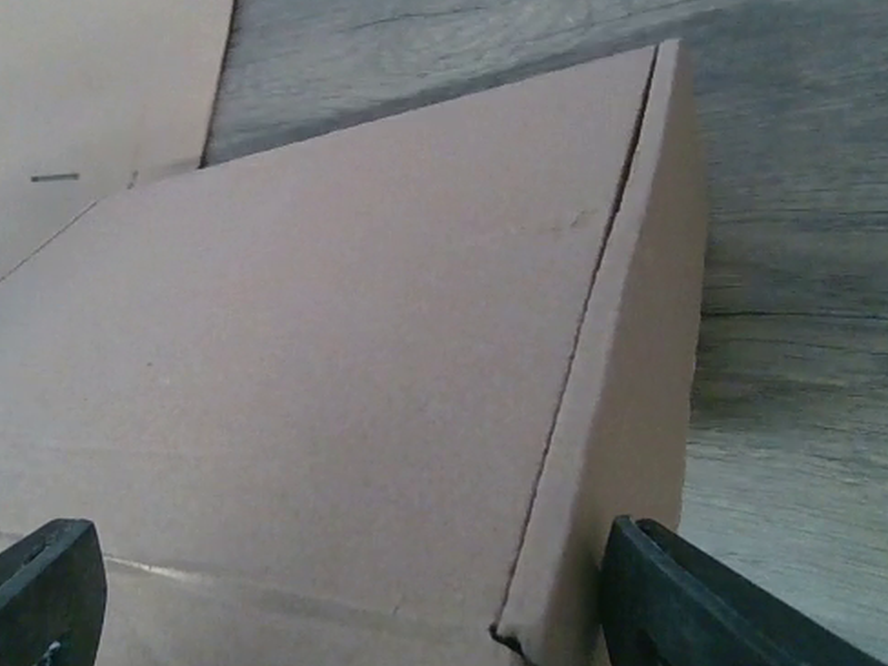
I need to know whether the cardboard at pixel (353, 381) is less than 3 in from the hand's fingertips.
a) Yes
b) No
a) Yes
